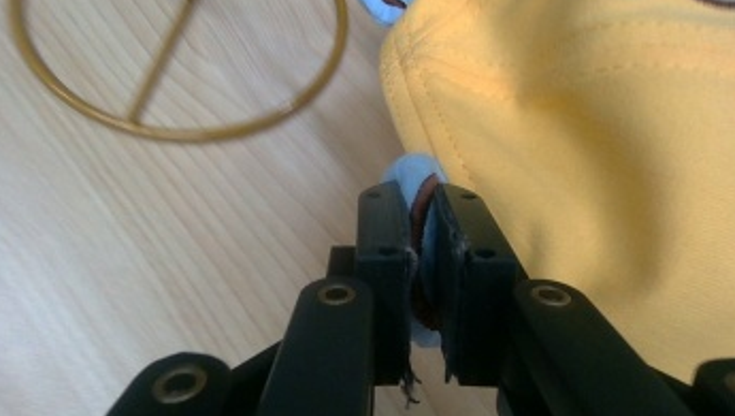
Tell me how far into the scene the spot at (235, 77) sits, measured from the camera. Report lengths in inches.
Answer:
9 inches
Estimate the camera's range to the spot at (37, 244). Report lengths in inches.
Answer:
7 inches
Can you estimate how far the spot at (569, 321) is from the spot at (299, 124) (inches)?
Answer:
7 inches
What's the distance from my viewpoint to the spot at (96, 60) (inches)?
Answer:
9 inches
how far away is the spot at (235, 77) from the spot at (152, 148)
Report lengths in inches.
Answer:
2 inches
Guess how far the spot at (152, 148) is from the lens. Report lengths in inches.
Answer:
8 inches
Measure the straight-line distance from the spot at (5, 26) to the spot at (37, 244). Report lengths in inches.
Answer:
4 inches
